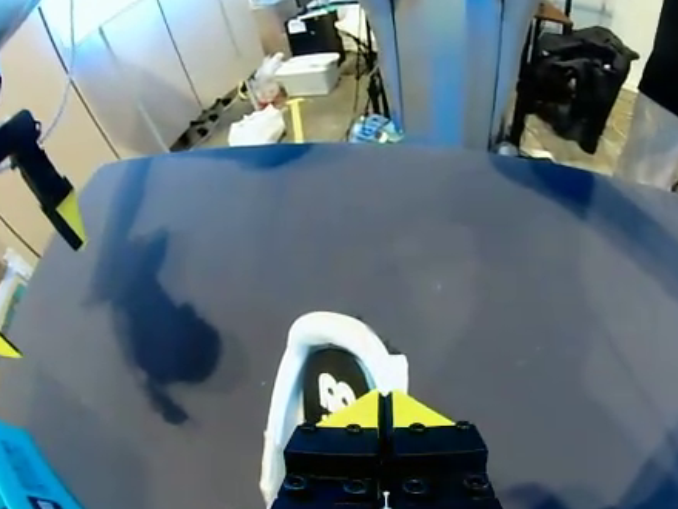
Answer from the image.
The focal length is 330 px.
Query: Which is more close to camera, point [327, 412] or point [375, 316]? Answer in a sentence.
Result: Point [327, 412] is closer.
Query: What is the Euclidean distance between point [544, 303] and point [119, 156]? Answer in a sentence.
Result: The distance is about 2.36 metres.
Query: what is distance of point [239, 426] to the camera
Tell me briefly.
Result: 0.28 metres or so.
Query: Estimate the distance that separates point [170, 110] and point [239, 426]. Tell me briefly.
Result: About 2.40 metres apart.
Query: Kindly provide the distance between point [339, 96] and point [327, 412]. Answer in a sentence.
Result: I'd say 2.33 metres.
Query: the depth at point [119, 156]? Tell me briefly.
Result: Around 1.75 metres.
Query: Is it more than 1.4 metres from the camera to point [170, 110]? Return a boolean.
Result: True
